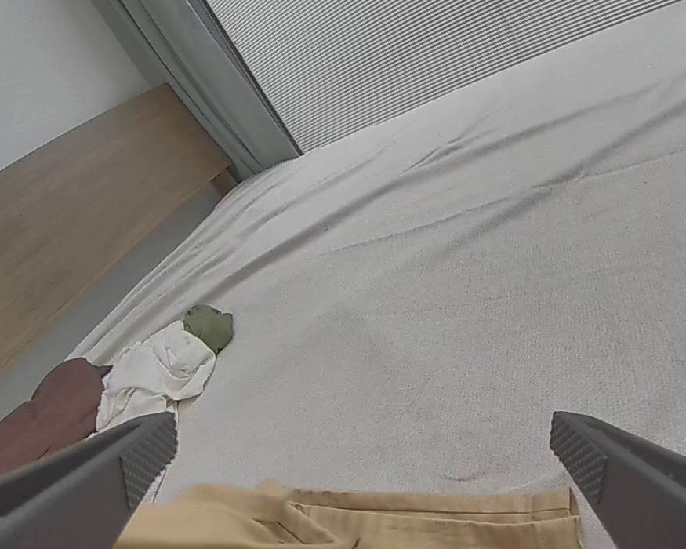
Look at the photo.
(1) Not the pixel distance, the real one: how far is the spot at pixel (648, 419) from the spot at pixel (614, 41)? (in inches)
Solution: About 31.2 inches.
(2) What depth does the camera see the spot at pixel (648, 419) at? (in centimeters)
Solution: 18.5 centimeters from the camera.
